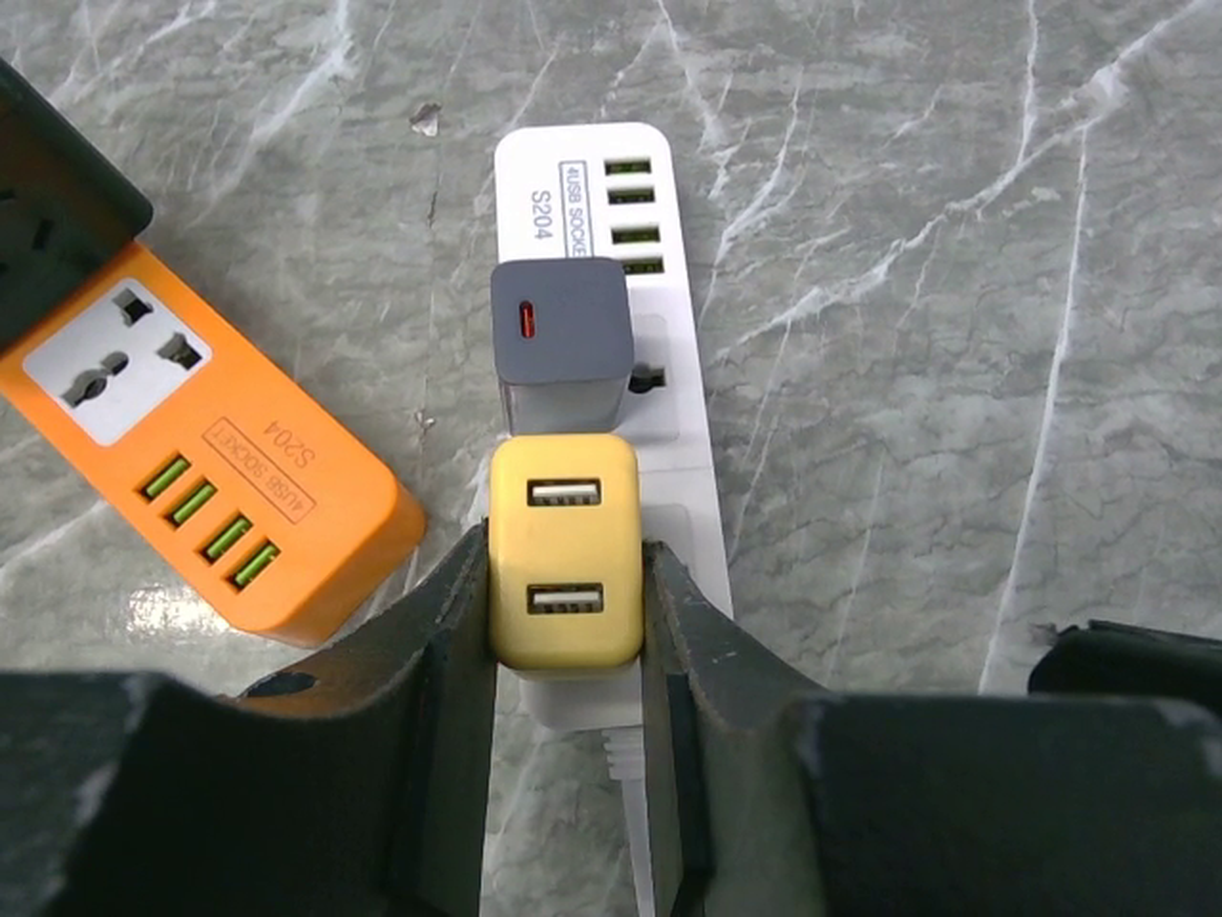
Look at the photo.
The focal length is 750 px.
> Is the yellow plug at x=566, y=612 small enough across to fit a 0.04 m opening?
Yes
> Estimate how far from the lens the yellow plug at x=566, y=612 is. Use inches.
Estimated at 4.8 in.
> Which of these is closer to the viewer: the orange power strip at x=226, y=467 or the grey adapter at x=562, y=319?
Looks like the grey adapter.
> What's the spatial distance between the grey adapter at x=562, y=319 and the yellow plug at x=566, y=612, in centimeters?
Looks like 6.0 cm.
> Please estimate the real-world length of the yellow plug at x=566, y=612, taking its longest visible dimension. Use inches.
My estimate is 1.6 in.
